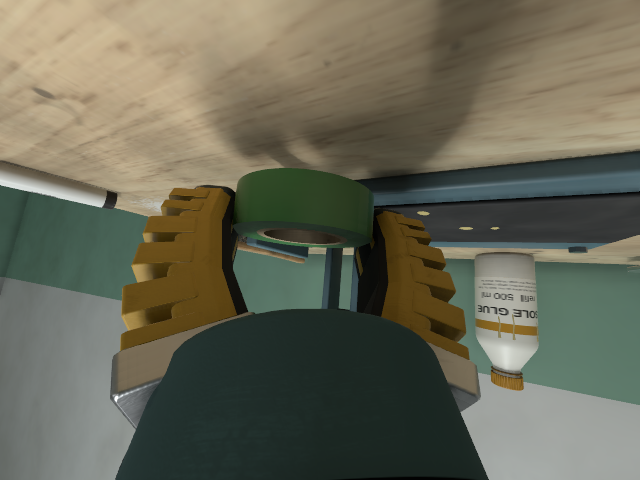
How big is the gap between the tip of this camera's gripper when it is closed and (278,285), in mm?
562

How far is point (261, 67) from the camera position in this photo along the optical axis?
83mm

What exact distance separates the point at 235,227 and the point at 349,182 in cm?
5.0

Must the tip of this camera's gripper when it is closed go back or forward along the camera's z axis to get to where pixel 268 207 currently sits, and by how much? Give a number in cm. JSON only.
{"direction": "back", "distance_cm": 3.1}

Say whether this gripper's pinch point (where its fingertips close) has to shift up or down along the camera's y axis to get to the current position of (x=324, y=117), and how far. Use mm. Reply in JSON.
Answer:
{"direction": "up", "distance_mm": 50}

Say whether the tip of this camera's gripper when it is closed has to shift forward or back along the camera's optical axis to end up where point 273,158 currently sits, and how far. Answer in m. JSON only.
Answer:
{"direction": "forward", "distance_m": 0.028}

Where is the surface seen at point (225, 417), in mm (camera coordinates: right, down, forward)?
(-13, 24, 34)

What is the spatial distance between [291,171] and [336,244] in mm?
51

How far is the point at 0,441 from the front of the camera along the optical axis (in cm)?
114.7

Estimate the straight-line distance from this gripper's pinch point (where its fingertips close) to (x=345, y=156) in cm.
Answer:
5.2

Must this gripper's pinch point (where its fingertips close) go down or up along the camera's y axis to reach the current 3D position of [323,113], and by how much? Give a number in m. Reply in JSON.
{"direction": "up", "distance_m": 0.050}

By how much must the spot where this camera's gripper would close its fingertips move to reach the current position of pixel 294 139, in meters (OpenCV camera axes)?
(-0.004, -0.048, 0.006)

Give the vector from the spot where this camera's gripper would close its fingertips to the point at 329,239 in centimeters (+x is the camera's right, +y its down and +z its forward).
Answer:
(1.3, 0.1, 0.9)

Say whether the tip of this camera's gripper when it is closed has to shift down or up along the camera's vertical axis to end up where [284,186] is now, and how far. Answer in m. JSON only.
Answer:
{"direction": "up", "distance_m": 0.017}

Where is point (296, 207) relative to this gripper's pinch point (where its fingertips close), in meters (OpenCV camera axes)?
(0.000, -0.010, -0.033)

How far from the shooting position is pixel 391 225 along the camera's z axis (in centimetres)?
10.9

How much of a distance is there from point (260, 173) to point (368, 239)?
0.164 ft

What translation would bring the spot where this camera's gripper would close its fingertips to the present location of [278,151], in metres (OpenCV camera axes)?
(-0.014, -0.047, 0.019)

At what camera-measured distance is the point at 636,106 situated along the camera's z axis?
0.086 metres

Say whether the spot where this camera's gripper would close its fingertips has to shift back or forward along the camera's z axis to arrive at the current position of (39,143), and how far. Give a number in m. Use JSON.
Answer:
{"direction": "forward", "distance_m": 0.035}
